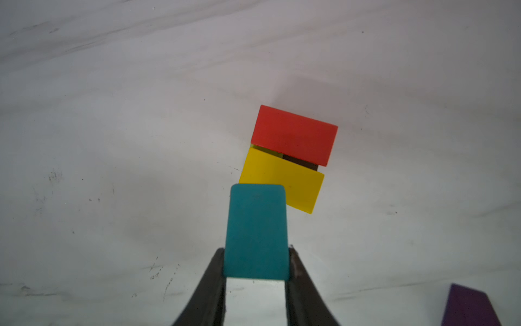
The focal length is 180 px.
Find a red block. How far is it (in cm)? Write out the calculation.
Location: (286, 132)
Opposite edges: (255, 125), (332, 146)
Span in pixels = √((332 − 255)² + (146 − 125)²) = 80 px
True span ≈ 5.9 cm
Distance = focal length × true span / span in pixels = 180 × 5.9 / 80 = 13.3 cm
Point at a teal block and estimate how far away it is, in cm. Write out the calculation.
Location: (256, 250)
Opposite edges: (227, 230), (287, 232)
Span in pixels = √((287 − 227)² + (232 − 230)²) = 60 px
True span ≈ 2.7 cm
Distance = focal length × true span / span in pixels = 180 × 2.7 / 60 = 8.1 cm
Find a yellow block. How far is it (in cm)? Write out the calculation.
Location: (266, 169)
Opposite edges: (243, 166), (318, 194)
Span in pixels = √((318 − 243)² + (194 − 166)²) = 80 px
True span ≈ 6.0 cm
Distance = focal length × true span / span in pixels = 180 × 6.0 / 80 = 13.5 cm
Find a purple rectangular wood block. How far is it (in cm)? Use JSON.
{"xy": [469, 310], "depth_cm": 16.0}
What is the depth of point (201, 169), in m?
0.215
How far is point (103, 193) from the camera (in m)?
0.236
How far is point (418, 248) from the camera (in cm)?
17.9
